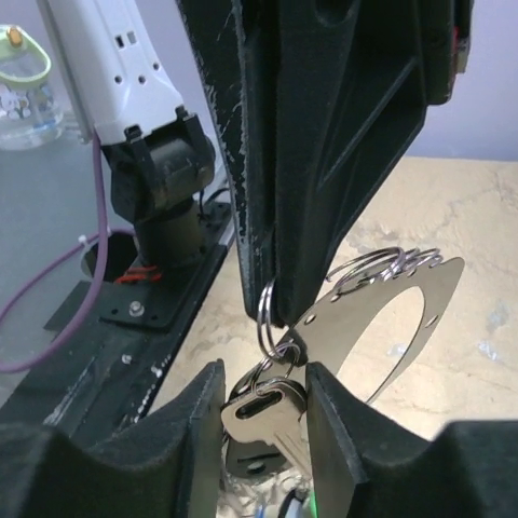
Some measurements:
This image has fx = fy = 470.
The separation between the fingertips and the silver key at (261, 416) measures 2.3 cm.
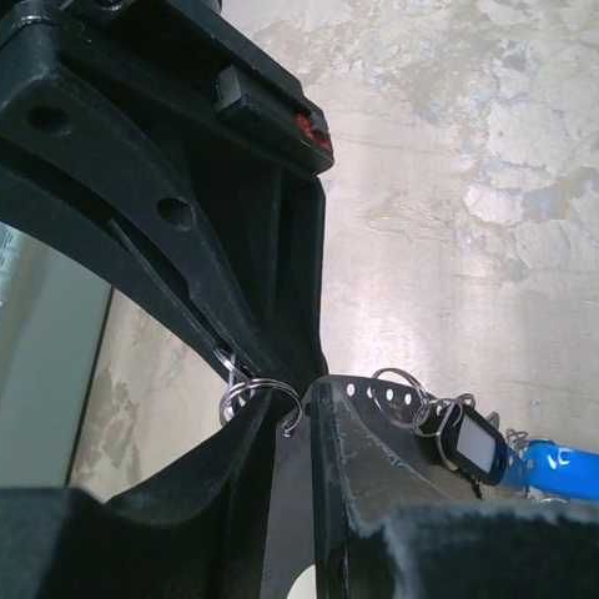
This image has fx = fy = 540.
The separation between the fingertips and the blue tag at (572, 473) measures 15.5 cm.
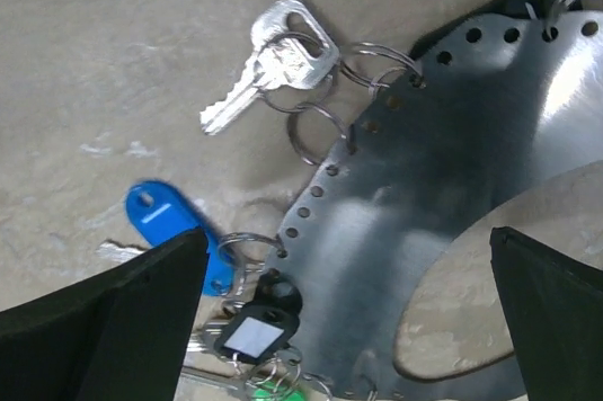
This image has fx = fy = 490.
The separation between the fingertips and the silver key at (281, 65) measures 5.3 cm.
